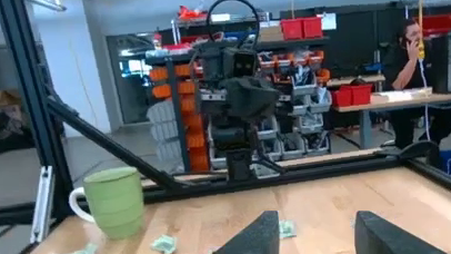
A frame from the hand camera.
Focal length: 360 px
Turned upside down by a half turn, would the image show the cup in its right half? yes
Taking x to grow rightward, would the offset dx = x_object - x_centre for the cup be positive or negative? negative
